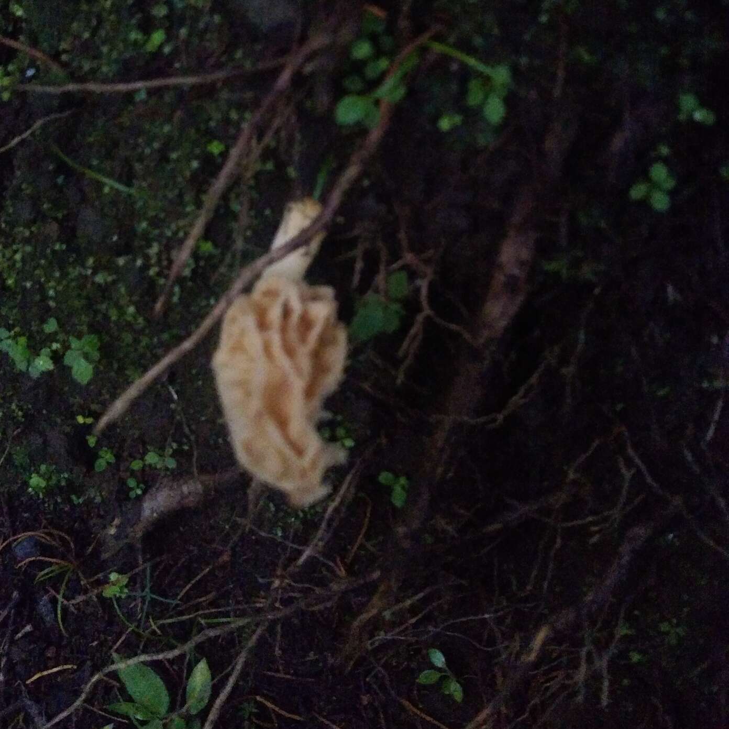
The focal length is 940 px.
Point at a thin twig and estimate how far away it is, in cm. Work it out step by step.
Position in the image: (269, 257)
Edges: (98, 431), (433, 32)
Size in pixels = sqrt((433 - 98)^2 + (431 - 32)^2) = 521 px
Actual size ≈ 16.1 cm
Depth = focal length * actual size / size in pixels = 940 * 16.1 / 521 = 29.0 cm
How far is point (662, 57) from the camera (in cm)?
29.2
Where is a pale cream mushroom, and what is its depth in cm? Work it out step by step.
Position in the image: (283, 369)
Edges: (289, 205), (289, 500)
Size in pixels = 500 - 205 = 295 px
Actual size ≈ 8.8 cm
Depth = focal length * actual size / size in pixels = 940 * 8.8 / 295 = 28.0 cm
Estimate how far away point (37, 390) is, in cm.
38.0
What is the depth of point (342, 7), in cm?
28.6
